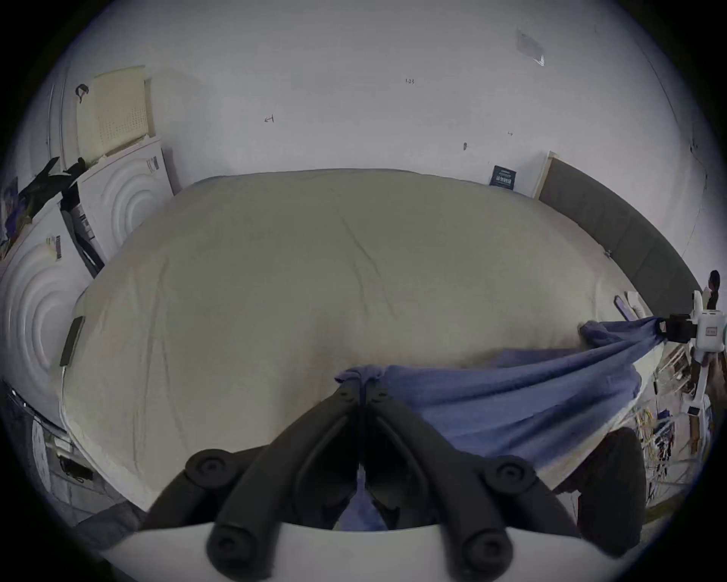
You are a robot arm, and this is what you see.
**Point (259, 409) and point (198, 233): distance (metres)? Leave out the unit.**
0.477

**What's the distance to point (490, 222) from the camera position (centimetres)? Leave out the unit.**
57.1

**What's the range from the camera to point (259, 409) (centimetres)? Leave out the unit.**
19.8

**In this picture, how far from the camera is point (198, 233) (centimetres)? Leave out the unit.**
43.3

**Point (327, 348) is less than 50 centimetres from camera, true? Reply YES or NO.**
YES.

